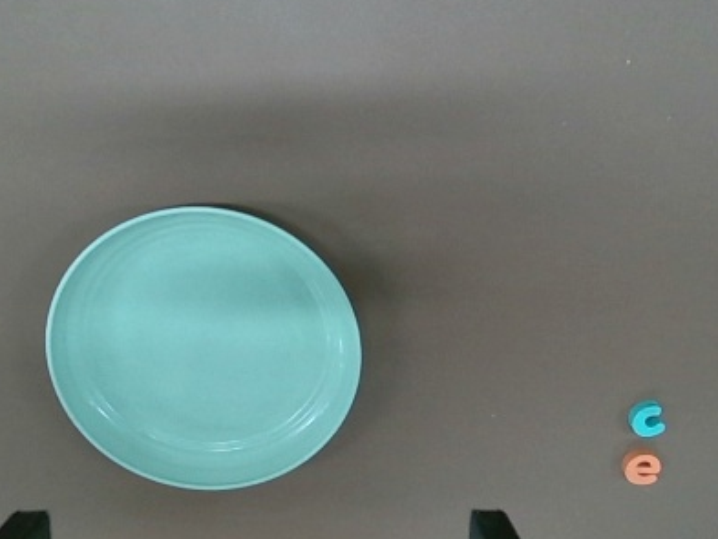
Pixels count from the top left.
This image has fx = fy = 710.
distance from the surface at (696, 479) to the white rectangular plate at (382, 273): Not in this picture
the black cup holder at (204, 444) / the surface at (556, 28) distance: No black cup holder in this image
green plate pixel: (201, 349)
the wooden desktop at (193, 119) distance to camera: No wooden desktop visible
